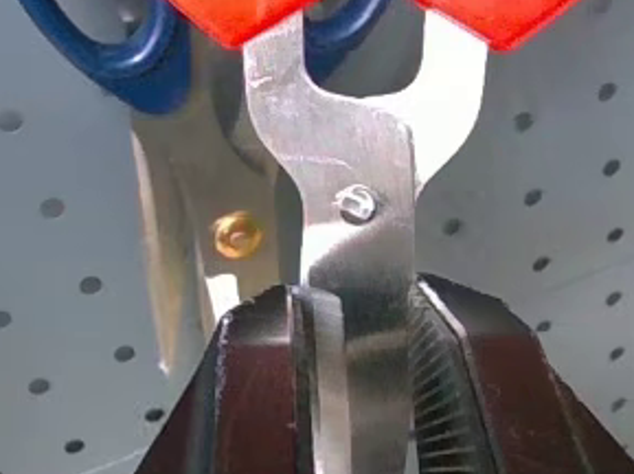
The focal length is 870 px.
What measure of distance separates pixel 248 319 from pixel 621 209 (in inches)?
8.59

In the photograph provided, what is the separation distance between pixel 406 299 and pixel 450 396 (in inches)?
0.88

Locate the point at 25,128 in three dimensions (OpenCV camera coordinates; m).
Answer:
(-0.068, -0.025, 0.197)

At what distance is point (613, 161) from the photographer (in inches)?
10.40

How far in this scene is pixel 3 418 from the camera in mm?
243

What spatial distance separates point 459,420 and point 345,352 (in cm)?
2.8

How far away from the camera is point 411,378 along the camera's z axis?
3.97 inches

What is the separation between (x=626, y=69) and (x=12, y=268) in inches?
6.89

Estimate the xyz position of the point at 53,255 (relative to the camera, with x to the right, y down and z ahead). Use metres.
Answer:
(-0.067, 0.005, 0.218)

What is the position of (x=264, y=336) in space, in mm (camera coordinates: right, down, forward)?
(-5, 10, 82)

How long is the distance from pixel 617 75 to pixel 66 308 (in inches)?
6.47

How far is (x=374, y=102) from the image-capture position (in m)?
0.091

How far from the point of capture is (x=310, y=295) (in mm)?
100

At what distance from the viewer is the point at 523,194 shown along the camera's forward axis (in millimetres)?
257

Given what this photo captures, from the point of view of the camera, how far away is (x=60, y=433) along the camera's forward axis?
25.2 centimetres

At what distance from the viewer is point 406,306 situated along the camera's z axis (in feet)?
0.336

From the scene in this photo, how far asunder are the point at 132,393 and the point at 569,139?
14.7cm

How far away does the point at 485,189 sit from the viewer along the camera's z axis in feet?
0.816
